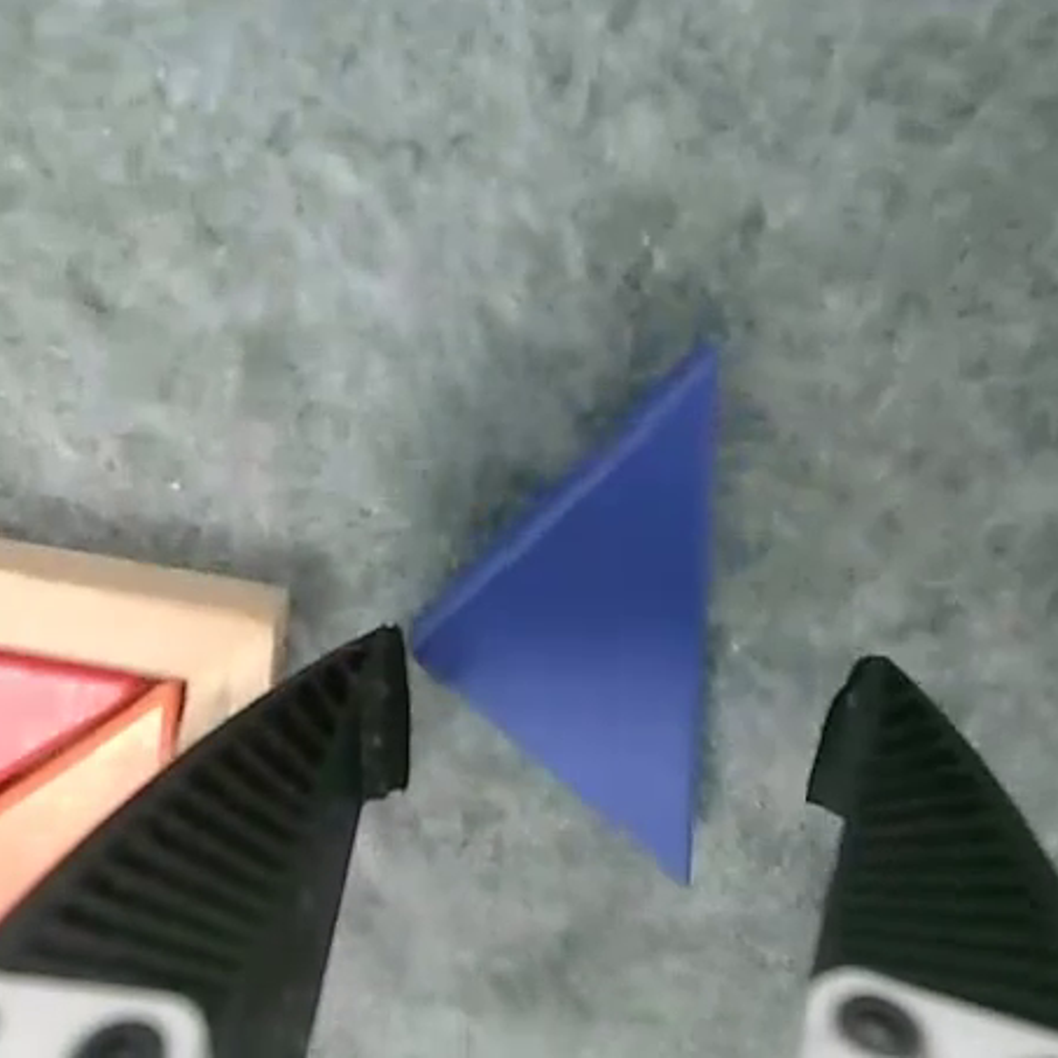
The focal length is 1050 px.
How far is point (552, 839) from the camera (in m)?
0.143
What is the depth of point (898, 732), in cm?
10.7
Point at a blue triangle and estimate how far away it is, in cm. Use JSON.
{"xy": [571, 636], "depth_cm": 12.5}
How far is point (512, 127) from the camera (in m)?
0.117
